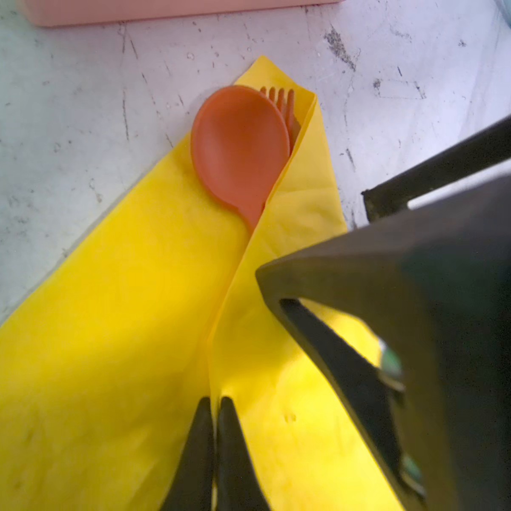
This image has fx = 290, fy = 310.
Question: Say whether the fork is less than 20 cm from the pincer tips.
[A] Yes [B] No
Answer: [A] Yes

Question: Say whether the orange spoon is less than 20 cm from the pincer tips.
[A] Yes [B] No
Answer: [A] Yes

